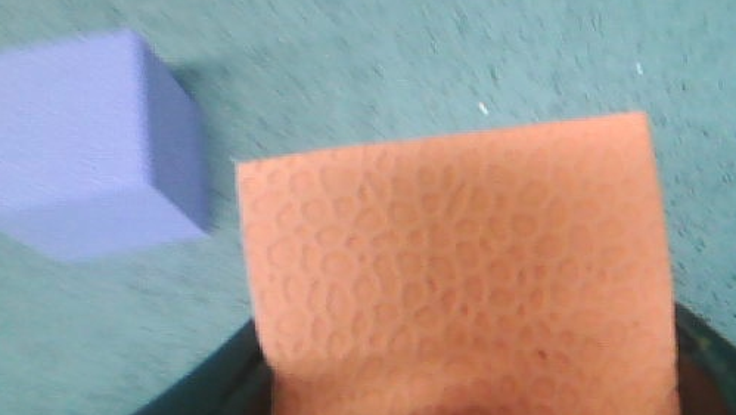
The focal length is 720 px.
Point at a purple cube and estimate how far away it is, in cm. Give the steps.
Location: (99, 130)
Endpoints: (85, 35), (105, 253)
Size in pixels = √((105 − 85)² + (253 − 35)²) = 219 px
Actual size ≈ 8.4 cm
Distance = focal length × actual size ÷ size in pixels = 720 × 8.4 ÷ 219 = 27.6 cm
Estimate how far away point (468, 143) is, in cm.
10.0
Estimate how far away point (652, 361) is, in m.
0.098
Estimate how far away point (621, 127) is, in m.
0.102
